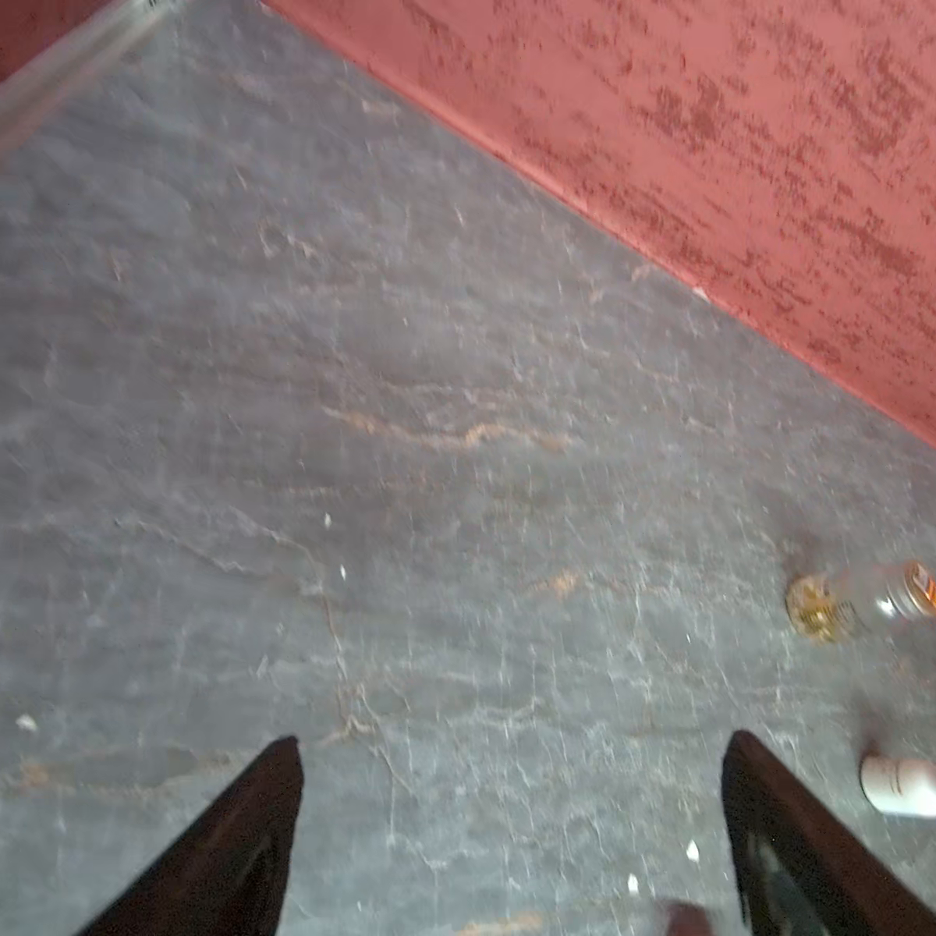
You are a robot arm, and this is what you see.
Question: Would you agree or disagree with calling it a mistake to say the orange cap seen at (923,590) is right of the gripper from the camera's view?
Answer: disagree

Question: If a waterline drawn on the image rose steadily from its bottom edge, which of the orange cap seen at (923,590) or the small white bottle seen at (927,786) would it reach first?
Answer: the small white bottle

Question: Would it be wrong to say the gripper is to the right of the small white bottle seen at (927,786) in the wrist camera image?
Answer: yes

